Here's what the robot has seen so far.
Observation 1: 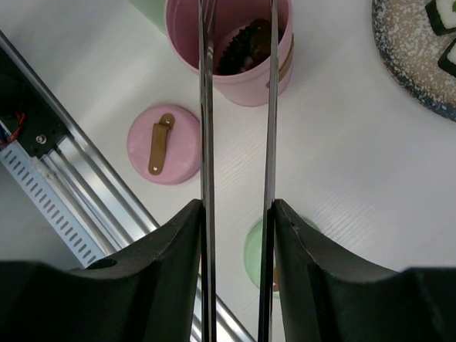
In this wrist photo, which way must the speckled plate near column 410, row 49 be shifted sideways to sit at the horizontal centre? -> Left
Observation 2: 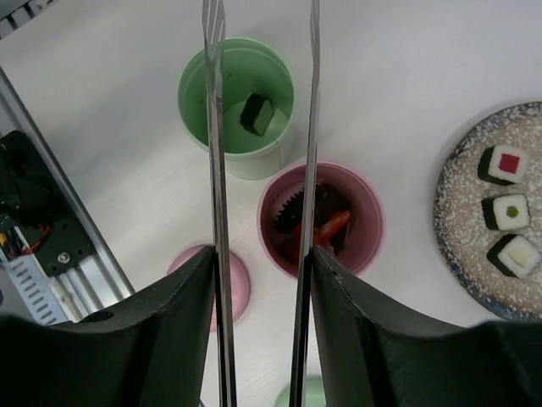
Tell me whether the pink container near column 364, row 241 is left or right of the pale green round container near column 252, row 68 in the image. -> Right
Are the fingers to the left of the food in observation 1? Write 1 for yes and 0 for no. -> 1
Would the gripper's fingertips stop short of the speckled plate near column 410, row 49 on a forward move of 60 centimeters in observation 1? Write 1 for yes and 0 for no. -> 0
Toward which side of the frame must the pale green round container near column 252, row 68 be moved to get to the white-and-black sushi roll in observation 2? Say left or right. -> Right
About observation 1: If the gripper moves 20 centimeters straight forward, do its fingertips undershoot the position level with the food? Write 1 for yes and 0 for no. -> 1
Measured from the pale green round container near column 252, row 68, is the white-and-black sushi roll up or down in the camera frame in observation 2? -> Down
